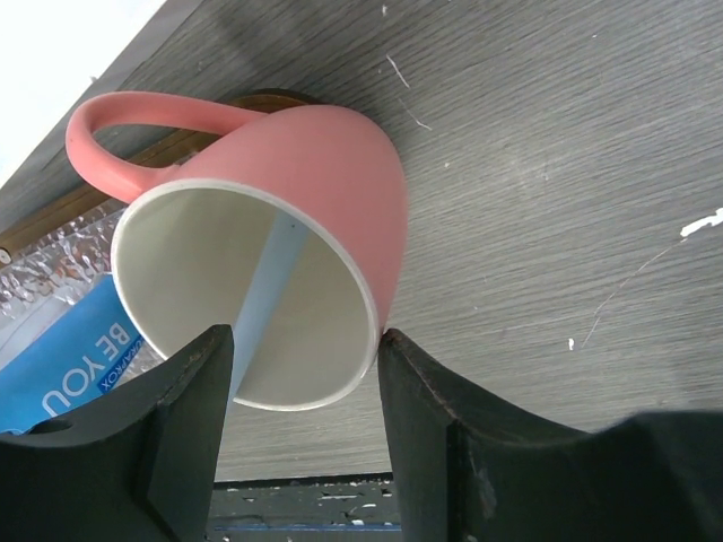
Input: If you measured from the camera, would point <260, 411> or point <567, 265> be closer?
A. point <260, 411>
B. point <567, 265>
Output: B. point <567, 265>
Input: how far away is point <425, 419> from the camera in this shot
A. 8.8 centimetres
B. 12.4 centimetres
C. 4.4 centimetres
D. 6.2 centimetres
Output: A. 8.8 centimetres
Input: Guess how far point <566, 339> is from the lens.
A. 27.6 centimetres
B. 39.8 centimetres
Output: A. 27.6 centimetres
Input: Between point <671, 150> and point <458, 302>, which is further from where the shot was taken?
A. point <671, 150>
B. point <458, 302>
Output: B. point <458, 302>
Input: Depth reading at point <428, 71>?
A. 21.5 centimetres
B. 42.9 centimetres
Output: A. 21.5 centimetres
Input: How long would a straight line from point <428, 71> to point <458, 302> be?
A. 12.4 centimetres
B. 20.1 centimetres
C. 32.6 centimetres
D. 7.7 centimetres
Output: A. 12.4 centimetres
